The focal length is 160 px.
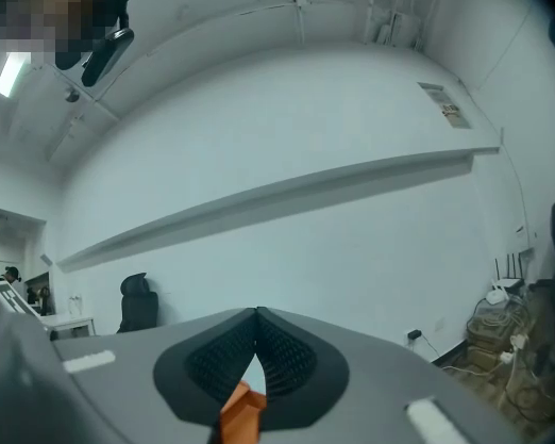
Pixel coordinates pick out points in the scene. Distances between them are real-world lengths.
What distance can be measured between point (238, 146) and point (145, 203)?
77.6 centimetres

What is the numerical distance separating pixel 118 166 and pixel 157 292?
1.233m

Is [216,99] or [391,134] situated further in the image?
[216,99]

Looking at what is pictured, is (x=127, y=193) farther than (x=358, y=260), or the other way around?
(x=127, y=193)

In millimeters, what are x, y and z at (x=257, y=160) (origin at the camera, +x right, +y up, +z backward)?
(-110, 362, -908)

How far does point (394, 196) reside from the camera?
94.8 centimetres

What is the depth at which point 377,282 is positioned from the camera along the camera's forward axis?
848mm

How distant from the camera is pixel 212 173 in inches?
36.19

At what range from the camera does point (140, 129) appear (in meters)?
1.136

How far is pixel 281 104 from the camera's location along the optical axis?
0.997 m

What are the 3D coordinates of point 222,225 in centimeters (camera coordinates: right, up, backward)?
(-35.2, -1.8, -99.5)

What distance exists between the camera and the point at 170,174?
0.954 metres

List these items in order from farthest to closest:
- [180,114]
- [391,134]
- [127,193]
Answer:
[180,114] > [127,193] > [391,134]

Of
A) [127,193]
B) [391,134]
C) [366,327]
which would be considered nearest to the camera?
[366,327]

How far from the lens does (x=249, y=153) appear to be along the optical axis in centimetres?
92.4

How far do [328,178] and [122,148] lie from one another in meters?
1.894

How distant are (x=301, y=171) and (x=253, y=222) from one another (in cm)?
40.7

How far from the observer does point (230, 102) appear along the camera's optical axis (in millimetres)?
1053

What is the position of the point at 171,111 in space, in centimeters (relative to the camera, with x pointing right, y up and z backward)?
(-92.5, 103.0, -112.5)

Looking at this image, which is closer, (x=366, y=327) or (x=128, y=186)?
(x=366, y=327)

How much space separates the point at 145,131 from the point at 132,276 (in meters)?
1.305

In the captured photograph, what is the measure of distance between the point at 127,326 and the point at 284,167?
4.735 feet

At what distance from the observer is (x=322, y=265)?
2.935 ft
